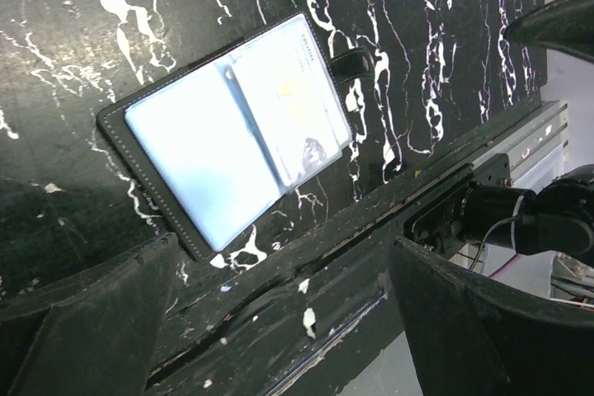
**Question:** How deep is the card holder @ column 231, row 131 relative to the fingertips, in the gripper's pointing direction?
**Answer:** 0.090 m.

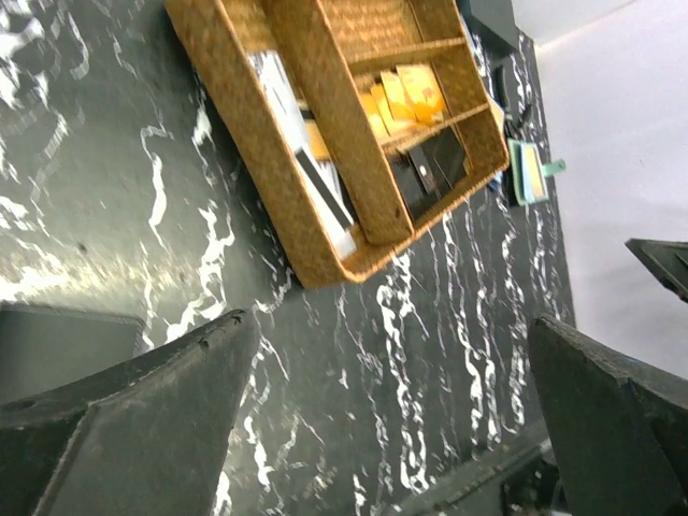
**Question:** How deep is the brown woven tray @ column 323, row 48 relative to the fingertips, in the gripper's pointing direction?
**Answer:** 0.315 m.

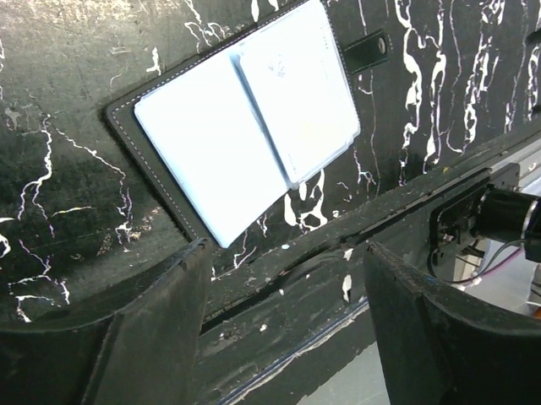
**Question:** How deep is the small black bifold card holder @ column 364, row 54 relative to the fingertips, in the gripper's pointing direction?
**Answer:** 0.163 m.

